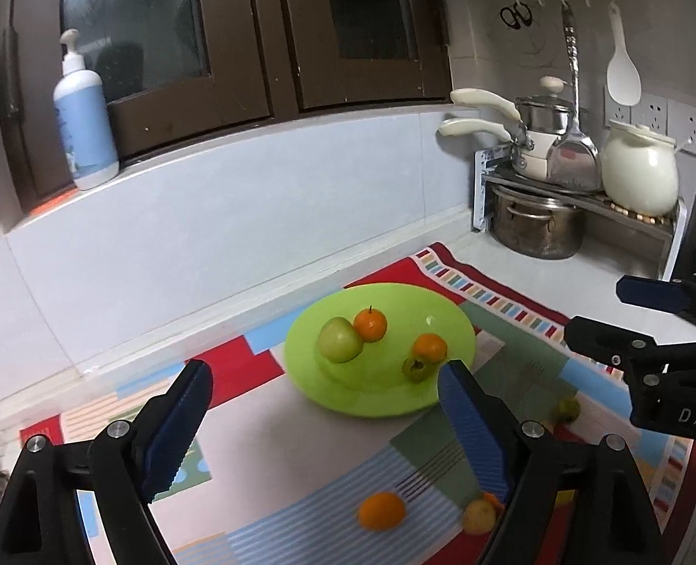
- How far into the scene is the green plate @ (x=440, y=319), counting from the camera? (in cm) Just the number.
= 39
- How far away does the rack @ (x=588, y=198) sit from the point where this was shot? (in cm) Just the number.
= 41
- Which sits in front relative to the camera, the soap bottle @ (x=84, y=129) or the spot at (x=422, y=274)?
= soap bottle @ (x=84, y=129)
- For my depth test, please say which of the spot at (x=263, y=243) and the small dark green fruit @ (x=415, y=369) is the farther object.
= spot at (x=263, y=243)
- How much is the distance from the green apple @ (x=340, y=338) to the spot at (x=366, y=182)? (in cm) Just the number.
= 24
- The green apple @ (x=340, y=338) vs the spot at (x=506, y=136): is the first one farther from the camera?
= nope
